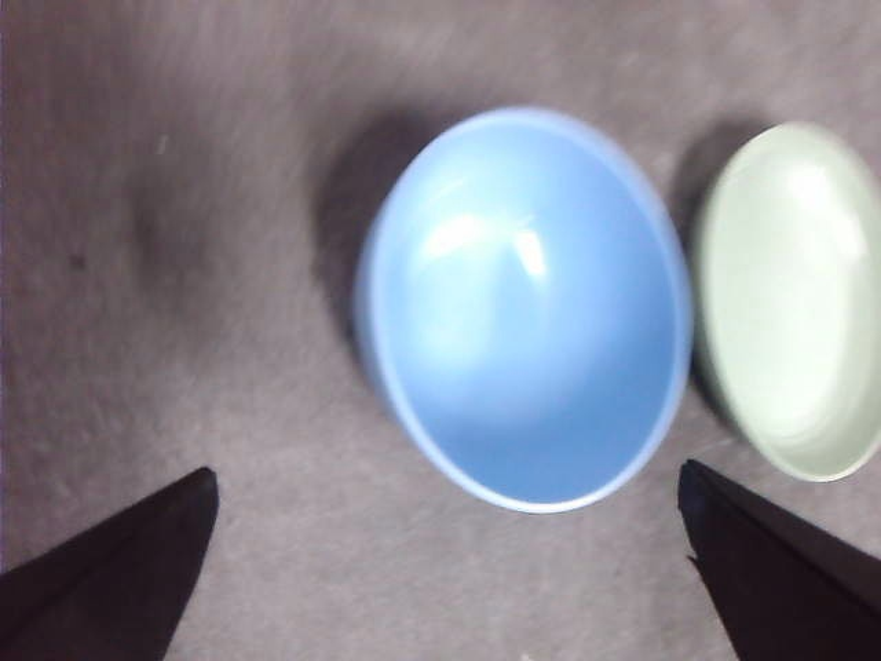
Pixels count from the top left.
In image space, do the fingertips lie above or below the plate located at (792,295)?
below
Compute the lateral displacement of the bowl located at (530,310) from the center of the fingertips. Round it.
right by 3 cm
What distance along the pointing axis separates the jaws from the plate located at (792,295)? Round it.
26 cm
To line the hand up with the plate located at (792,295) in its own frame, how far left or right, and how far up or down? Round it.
right by 20 cm; down by 4 cm
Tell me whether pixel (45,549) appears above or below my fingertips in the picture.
below
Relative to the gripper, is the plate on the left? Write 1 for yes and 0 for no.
0
